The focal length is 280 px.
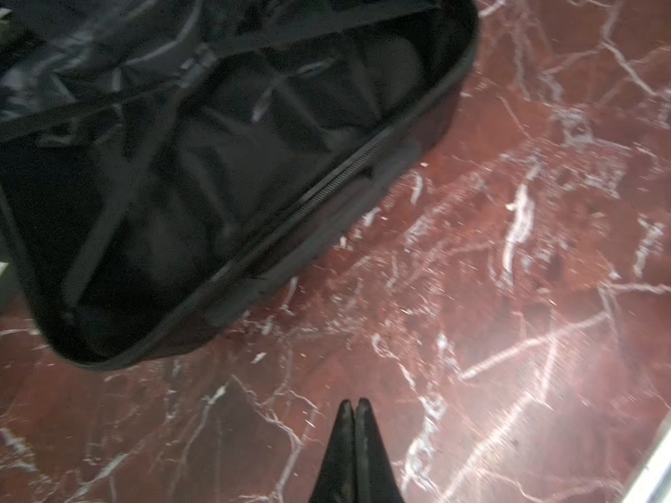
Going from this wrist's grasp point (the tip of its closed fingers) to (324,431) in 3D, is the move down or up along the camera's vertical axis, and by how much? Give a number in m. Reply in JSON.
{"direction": "down", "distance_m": 0.108}

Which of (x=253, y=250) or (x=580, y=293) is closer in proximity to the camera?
(x=253, y=250)

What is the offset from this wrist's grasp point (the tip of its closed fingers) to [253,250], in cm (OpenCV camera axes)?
(-6.5, -5.1, 11.3)

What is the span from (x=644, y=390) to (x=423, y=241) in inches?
8.62

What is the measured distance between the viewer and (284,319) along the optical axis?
301mm

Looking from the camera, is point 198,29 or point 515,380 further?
point 198,29

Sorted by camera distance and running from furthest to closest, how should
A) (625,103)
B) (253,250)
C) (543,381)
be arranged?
(625,103) → (543,381) → (253,250)

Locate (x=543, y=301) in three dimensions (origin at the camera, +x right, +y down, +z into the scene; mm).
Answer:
(197, 44, 253)

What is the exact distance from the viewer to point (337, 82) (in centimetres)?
33.0

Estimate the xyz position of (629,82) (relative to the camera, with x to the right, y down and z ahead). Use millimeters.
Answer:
(325, -174, 286)

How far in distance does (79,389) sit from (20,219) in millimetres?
181

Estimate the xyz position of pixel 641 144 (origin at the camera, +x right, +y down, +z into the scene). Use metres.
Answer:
(0.317, -0.103, 0.268)

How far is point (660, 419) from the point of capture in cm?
21.3

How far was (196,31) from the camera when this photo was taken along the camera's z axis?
0.335 m

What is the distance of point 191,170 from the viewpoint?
13.39 inches

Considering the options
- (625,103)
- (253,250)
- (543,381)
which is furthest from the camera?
(625,103)

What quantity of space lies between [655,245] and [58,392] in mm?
633

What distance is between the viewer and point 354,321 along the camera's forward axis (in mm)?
286

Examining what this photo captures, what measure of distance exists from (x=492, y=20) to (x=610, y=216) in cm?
26.7

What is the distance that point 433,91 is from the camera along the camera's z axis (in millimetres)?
208

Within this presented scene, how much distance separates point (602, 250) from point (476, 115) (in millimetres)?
184

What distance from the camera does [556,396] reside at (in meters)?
0.233

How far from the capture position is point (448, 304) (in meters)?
0.271

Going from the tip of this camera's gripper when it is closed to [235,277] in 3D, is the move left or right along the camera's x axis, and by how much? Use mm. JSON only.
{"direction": "left", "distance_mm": 81}

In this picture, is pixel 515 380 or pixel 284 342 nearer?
pixel 515 380

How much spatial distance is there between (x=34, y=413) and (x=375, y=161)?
0.447 meters

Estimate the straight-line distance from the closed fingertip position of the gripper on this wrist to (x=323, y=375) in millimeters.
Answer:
196
